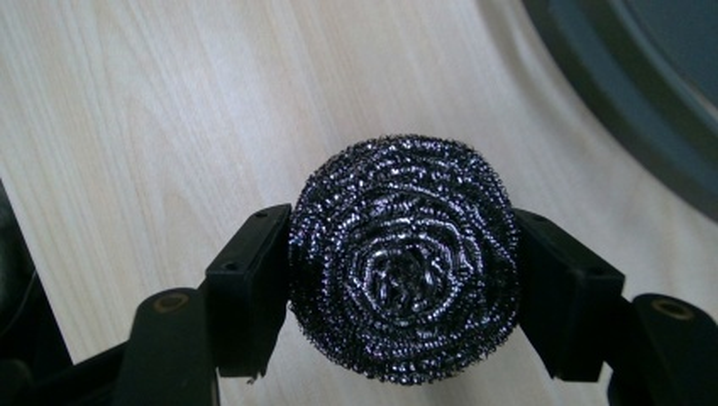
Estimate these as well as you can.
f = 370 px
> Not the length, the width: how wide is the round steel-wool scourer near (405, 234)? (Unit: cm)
Somewhere near 4.5 centimeters.
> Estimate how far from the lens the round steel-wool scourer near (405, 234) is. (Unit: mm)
It's roughly 66 millimeters from the lens.
